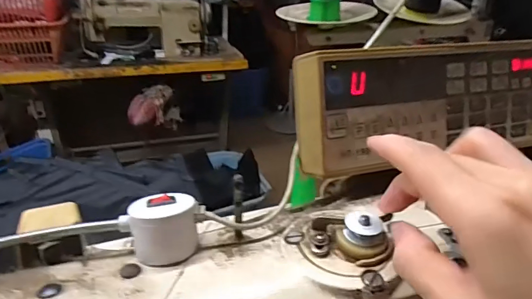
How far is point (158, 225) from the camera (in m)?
0.22
